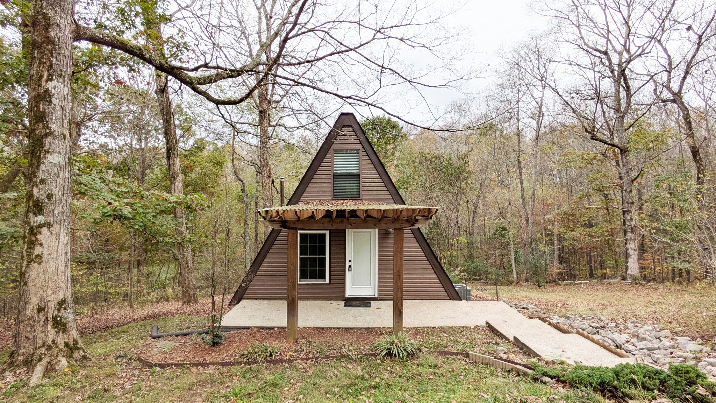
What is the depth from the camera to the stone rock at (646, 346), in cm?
429.3
